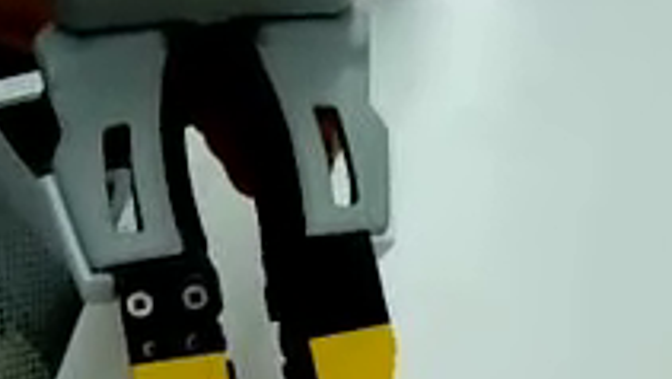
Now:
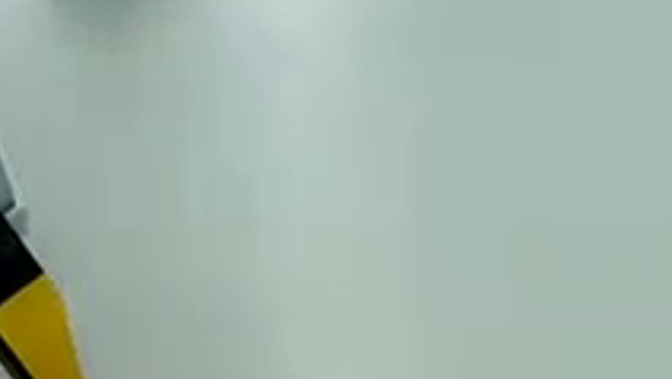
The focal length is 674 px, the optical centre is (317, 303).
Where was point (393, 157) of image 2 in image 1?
[646, 182]
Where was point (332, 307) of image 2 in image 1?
[616, 301]
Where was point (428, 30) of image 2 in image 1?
[653, 78]
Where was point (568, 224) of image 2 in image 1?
out of view
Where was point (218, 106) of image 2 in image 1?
[489, 116]
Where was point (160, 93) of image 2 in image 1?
[433, 97]
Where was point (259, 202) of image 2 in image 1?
[542, 203]
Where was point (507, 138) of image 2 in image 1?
out of view
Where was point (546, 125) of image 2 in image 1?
out of view
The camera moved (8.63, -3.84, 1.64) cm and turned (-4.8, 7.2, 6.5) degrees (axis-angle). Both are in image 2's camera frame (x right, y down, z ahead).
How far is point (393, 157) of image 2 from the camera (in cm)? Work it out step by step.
Match in image 1: (646, 182)
Lens distortion: too large to triangulate
Depth ≈ 31.8 cm
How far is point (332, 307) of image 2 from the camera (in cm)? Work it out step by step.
Match in image 1: (616, 301)
Lens distortion: too large to triangulate
Depth ≈ 26.7 cm
